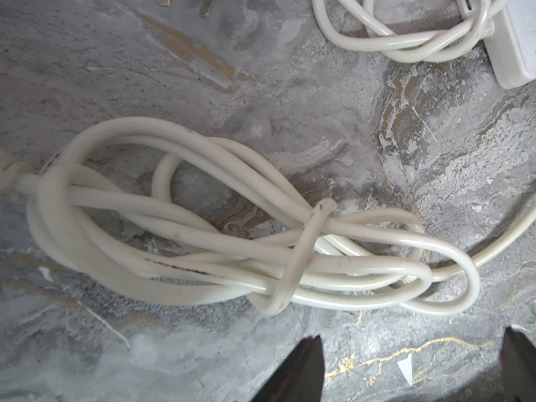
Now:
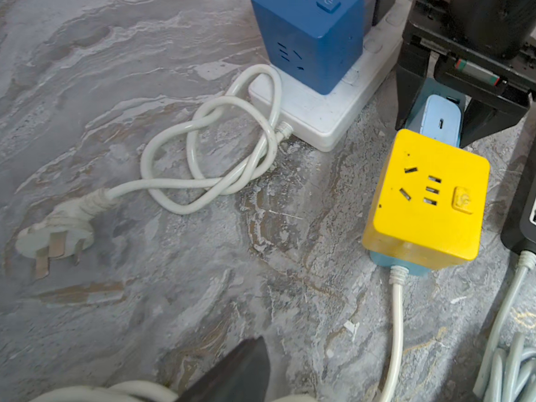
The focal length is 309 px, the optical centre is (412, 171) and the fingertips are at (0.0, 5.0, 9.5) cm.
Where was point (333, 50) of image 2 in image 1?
out of view
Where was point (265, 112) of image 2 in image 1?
out of view
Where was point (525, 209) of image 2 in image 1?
out of view
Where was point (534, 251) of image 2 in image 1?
out of view
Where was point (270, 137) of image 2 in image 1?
[479, 28]
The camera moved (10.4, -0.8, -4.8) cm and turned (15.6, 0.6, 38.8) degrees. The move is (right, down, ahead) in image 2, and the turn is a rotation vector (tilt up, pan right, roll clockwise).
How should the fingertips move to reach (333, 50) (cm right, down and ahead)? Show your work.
Match in image 1: out of view, so can't triangulate
Estimated depth ~ 22.8 cm
Right of the camera ~ -5.8 cm
Down from the camera ~ -8.4 cm
From the fingertips = (right, down, depth) - fingertips = (-5.8, -8.4, 22.8) - (0.0, 5.0, 9.5) = (-5.8, -13.4, 13.3) cm
Between the fingers? no
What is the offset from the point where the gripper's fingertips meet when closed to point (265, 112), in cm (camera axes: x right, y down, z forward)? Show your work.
Match in image 1: out of view, so can't triangulate
Estimated depth ~ 26.2 cm
Right of the camera ~ -12.4 cm
Down from the camera ~ -4.7 cm
From the fingertips = (right, down, depth) - fingertips = (-12.4, -4.7, 26.2) - (0.0, 5.0, 9.5) = (-12.4, -9.7, 16.7) cm
Between the fingers? no
